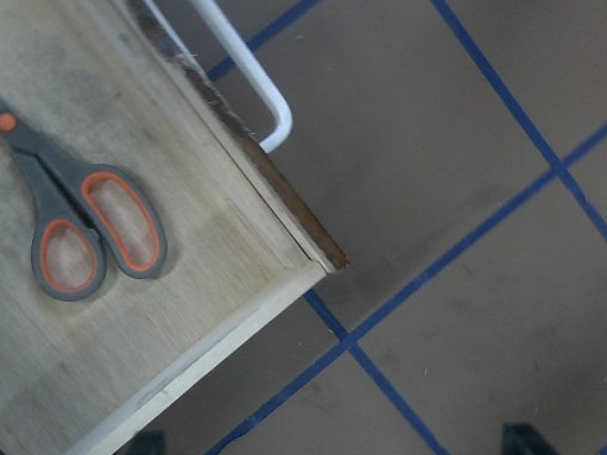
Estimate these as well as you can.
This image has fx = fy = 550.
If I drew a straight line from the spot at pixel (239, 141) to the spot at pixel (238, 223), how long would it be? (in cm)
7.5
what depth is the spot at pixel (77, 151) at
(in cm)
32.8
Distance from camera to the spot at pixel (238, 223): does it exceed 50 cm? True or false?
False
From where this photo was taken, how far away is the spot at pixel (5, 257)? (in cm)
31.8
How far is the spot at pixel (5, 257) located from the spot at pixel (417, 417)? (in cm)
35.6
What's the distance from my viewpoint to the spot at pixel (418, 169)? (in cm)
47.7
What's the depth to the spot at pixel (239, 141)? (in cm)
28.6
